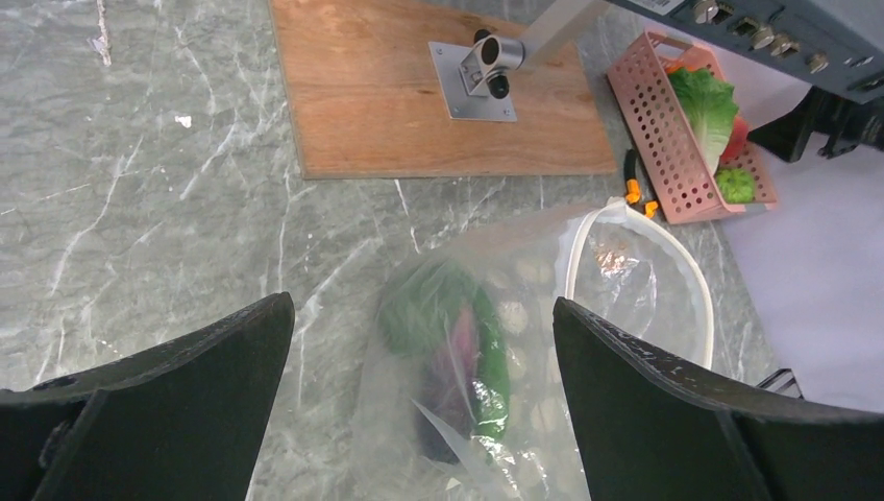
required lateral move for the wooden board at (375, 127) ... left
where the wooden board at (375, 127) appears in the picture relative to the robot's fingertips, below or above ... above
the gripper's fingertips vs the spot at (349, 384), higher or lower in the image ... higher
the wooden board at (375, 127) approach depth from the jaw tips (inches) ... 11.6
